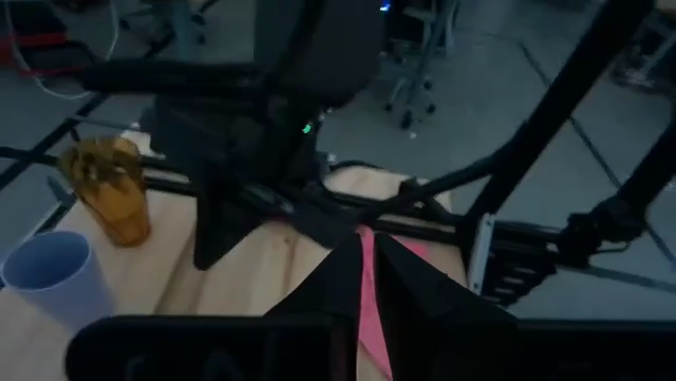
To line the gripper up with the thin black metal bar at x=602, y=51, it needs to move 28.1 cm to the right.
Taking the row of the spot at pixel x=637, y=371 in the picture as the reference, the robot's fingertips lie above it.
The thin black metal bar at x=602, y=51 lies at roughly 37.7 cm from the camera.
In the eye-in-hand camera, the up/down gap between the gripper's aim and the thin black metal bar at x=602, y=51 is 7.6 cm up.
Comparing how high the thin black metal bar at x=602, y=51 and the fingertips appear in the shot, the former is higher.
